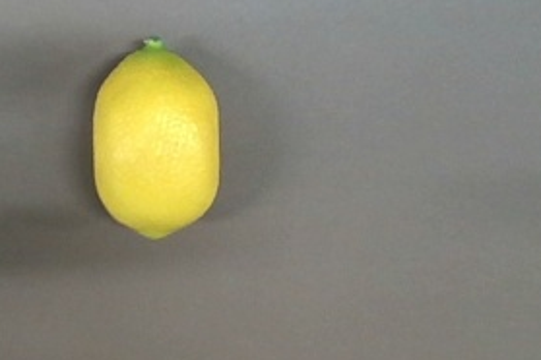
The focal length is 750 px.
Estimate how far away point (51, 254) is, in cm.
40.0
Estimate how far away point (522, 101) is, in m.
0.379
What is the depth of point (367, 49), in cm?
37.5
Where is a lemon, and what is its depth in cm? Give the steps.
Location: (158, 144)
Edges: (156, 39), (156, 239)
Span in pixels = 239 - 39 = 200 px
Physical span ≈ 9.5 cm
Depth = focal length × physical span / span in pixels = 750 × 9.5 / 200 = 35.6 cm
